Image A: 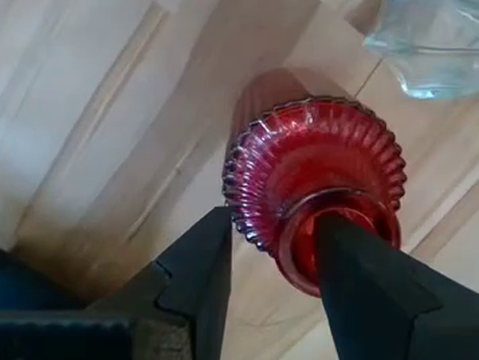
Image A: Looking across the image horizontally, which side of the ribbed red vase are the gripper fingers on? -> Left
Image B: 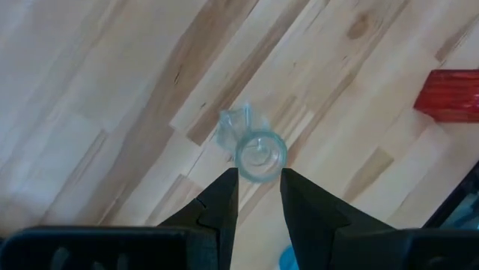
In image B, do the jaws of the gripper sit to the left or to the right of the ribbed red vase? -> Left
